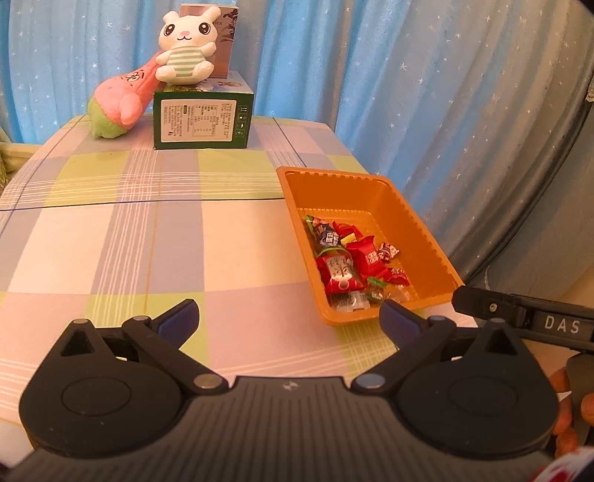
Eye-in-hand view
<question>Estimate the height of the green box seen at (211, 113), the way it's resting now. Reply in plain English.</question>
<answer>Its top is 12.6 centimetres up.</answer>
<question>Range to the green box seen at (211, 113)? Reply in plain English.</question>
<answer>I'd estimate 50.3 centimetres.</answer>
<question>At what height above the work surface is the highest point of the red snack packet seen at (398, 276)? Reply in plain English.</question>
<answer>It reaches 1.8 centimetres.</answer>
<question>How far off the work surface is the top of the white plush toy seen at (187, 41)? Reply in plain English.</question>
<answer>It reaches 26.5 centimetres.</answer>
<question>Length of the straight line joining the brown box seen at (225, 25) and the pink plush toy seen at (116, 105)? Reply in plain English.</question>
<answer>My estimate is 30.0 centimetres.</answer>
